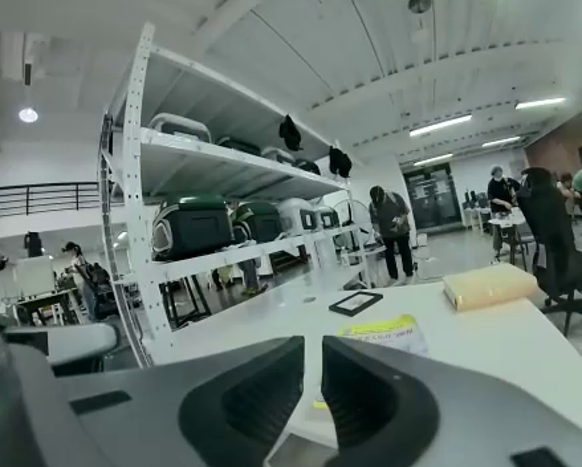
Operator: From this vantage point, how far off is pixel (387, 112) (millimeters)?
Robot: About 2838 mm
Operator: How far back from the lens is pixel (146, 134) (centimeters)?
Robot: About 52.1 cm
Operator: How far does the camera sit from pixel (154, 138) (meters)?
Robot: About 0.542 m
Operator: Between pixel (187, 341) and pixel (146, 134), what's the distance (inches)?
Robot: About 34.1 in
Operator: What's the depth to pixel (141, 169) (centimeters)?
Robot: About 70.1 cm
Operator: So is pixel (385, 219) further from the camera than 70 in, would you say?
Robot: Yes
